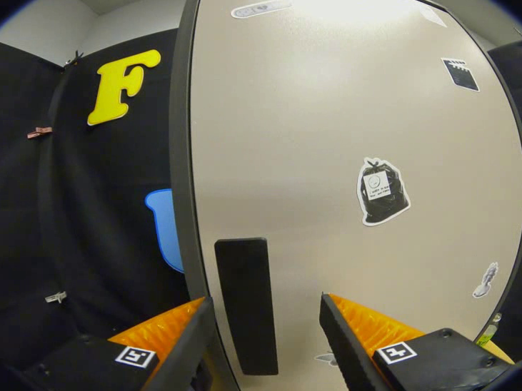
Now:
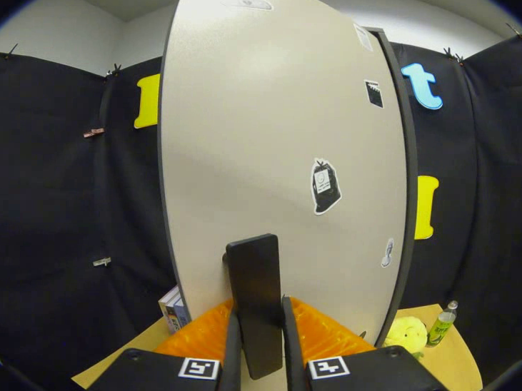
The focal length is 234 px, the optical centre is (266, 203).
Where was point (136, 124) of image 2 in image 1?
[89, 120]
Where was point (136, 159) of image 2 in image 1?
[88, 166]
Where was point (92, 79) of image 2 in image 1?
[47, 68]
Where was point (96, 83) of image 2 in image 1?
[51, 73]
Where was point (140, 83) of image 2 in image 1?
[101, 70]
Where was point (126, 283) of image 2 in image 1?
[89, 323]
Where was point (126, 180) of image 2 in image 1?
[75, 193]
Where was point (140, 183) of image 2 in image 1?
[91, 195]
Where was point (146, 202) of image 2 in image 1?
[99, 221]
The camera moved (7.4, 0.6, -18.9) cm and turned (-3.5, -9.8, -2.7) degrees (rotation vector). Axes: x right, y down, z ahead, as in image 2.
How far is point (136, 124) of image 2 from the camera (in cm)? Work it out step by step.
In image 1: (89, 120)
Lens distortion: too large to triangulate
Depth by eye ≈ 86.8 cm
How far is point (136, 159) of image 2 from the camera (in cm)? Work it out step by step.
In image 1: (88, 166)
Lens distortion: too large to triangulate
Depth by eye ≈ 87.8 cm
